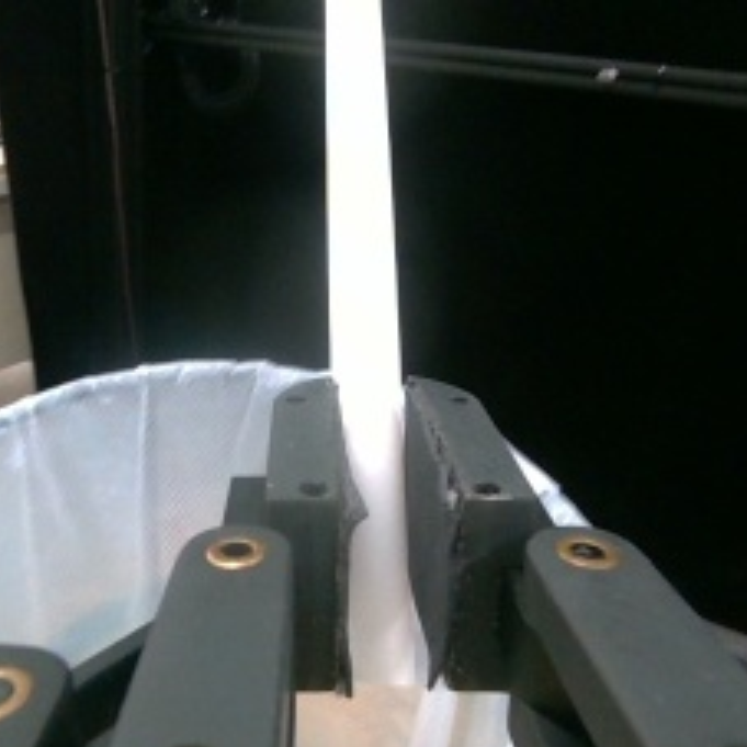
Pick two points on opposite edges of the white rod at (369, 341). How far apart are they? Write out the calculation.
Actual size ≈ 1.2 cm
Opposite edges: (329, 344), (398, 340)
Apparent size = √((398 − 329)² + (344 − 340)²) = 69 px
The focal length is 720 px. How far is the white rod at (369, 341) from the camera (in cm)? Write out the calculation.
Depth = focal length × actual size / apparent size = 720 × 1.2 / 69 = 12.5 cm
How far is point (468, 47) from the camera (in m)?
1.065
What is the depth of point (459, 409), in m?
0.099
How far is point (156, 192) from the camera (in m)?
1.465
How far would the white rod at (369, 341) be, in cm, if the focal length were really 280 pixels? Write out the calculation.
Depth = focal length × actual size / apparent size = 280 × 1.2 / 69 = 4.9 cm
